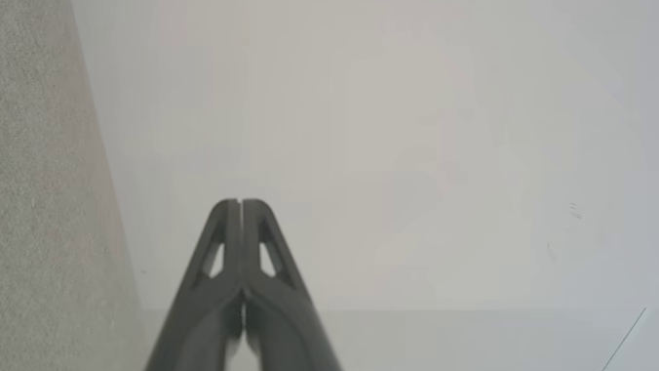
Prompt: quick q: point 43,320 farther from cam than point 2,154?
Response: yes

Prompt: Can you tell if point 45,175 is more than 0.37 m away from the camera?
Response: no

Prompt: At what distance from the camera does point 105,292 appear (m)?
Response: 0.40 m

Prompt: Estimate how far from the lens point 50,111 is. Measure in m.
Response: 0.29 m

